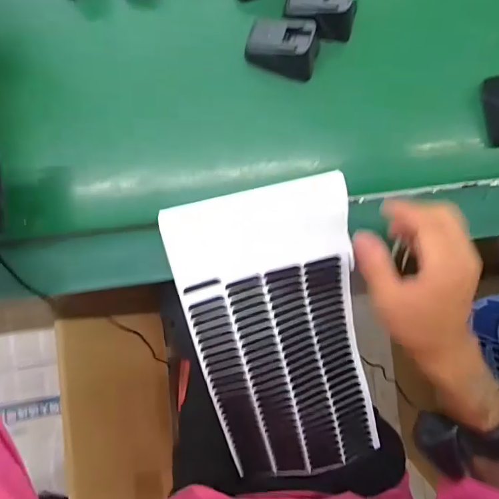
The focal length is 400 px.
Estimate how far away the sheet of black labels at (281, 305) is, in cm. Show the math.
Opposite edges: (250, 189), (314, 475)
Real size ≈ 29.9 cm
Size in pixels = sqrt((314 - 250)^2 + (475 - 189)^2) = 293 px
Distance from the camera = focal length * real size / size in pixels = 400 * 29.9 / 293 = 40.8 cm
